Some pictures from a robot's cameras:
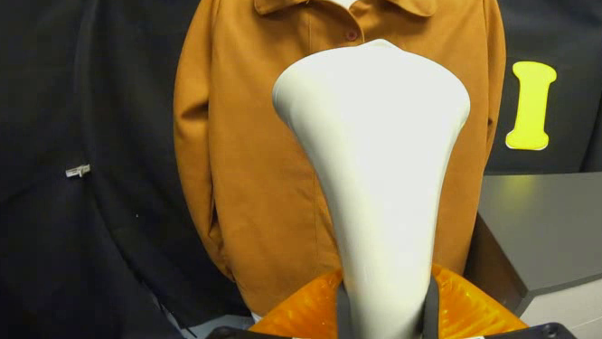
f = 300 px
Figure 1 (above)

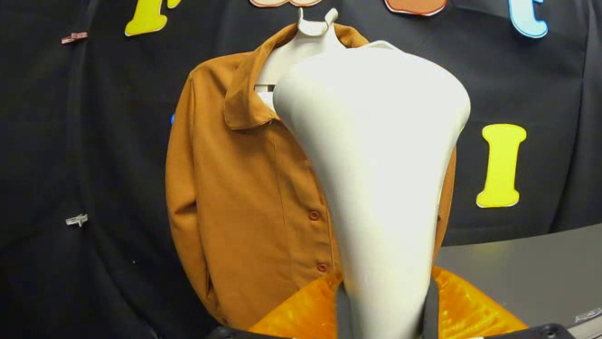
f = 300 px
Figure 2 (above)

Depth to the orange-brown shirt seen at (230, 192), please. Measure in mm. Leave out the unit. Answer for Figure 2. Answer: 411
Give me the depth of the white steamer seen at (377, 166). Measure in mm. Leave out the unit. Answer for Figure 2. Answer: 106
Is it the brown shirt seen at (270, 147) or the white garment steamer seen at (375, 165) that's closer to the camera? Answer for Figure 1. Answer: white garment steamer
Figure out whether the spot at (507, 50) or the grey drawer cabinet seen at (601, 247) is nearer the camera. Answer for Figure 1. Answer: grey drawer cabinet seen at (601, 247)
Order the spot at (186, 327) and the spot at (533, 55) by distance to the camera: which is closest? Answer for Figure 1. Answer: spot at (533, 55)
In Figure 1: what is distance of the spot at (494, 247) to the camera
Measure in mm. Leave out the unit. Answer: 268
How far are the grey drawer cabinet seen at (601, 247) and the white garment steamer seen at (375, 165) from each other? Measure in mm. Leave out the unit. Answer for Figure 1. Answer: 333
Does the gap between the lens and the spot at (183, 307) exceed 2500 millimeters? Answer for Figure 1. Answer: No.
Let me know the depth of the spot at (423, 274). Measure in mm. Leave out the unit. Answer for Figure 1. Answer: 106
